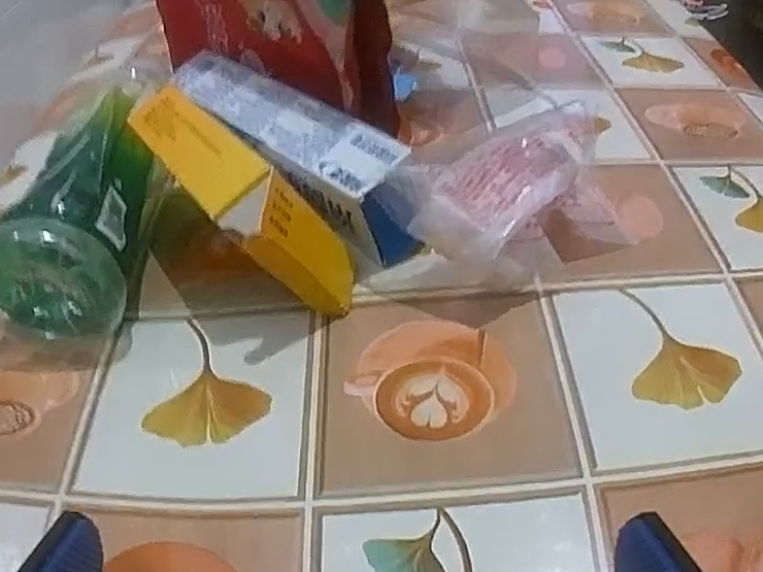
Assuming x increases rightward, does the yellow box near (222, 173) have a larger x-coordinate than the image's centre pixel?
No.
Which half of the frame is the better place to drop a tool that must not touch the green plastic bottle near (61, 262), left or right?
Right.
